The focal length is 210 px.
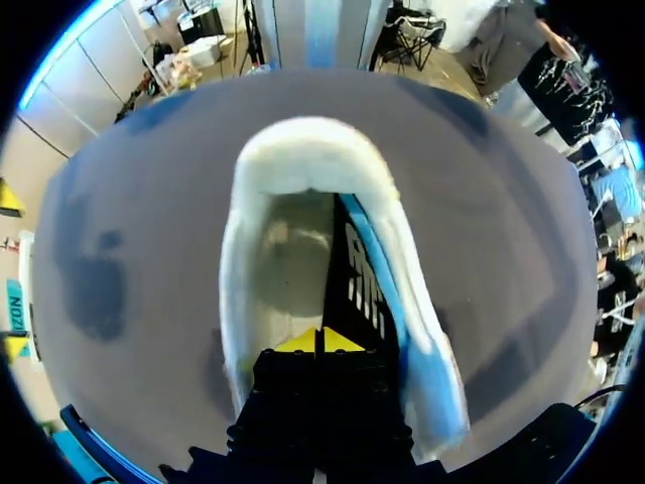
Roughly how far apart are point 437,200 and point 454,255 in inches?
2.17

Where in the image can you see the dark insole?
(365, 292)

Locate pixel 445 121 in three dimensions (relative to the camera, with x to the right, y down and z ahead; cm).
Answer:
(15.9, -15.9, 20.2)

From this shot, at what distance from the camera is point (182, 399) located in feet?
0.446

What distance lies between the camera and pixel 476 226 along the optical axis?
17.7 centimetres

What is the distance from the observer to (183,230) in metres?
0.168

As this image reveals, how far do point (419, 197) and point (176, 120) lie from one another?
11.90 inches

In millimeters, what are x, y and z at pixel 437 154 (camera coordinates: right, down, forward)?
(127, -100, 190)

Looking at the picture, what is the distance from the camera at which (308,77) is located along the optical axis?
0.207m

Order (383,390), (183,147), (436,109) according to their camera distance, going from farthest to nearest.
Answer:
(436,109), (183,147), (383,390)

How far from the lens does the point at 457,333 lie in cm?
15.7

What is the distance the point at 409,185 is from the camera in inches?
7.14

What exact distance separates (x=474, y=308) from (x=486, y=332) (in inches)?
1.40

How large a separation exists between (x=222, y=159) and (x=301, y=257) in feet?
0.418

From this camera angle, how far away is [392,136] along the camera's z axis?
19.2cm

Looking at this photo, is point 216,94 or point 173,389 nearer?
point 173,389

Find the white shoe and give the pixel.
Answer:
[253, 292]

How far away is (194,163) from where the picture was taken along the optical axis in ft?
0.591

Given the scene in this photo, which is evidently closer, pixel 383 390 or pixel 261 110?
pixel 383 390
